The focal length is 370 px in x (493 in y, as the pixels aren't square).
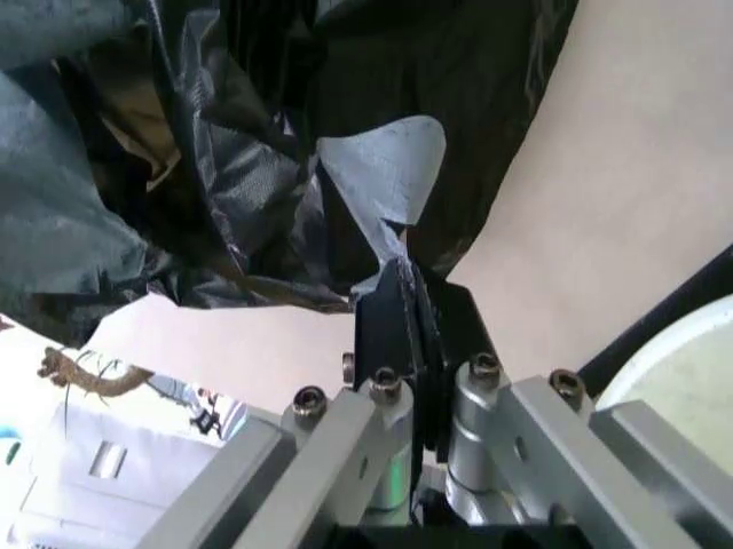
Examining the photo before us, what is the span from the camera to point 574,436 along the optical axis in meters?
0.07

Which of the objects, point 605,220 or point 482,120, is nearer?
point 482,120

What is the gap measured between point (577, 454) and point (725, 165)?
421mm

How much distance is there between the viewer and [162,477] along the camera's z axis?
105.9 cm

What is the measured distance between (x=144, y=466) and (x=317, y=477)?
1225 mm

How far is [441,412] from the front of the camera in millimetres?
100

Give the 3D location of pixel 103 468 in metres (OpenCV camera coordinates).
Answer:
(-0.710, 0.392, 1.007)

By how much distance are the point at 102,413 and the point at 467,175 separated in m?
1.20

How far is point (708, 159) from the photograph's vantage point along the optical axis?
0.34m

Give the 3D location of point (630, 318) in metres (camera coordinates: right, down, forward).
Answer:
(0.343, 0.039, 0.469)

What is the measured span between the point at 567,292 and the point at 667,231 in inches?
4.29

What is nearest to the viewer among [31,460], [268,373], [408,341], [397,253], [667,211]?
[408,341]

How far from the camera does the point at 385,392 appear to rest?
87 mm

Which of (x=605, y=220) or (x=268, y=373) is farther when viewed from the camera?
(x=268, y=373)

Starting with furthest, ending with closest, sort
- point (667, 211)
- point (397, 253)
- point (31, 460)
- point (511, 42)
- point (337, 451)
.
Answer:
point (31, 460) → point (667, 211) → point (511, 42) → point (397, 253) → point (337, 451)

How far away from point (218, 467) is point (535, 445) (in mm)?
61

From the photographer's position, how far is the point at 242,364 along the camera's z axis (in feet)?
2.04

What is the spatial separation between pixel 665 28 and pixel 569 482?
1.125 ft

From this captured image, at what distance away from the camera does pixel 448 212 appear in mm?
317

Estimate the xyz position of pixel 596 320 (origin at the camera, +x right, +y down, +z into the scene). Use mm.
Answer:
(305, 42, 480)

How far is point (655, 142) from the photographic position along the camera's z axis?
33.6cm

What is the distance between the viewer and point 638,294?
17.53 inches

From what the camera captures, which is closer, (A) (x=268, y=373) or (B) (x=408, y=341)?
(B) (x=408, y=341)
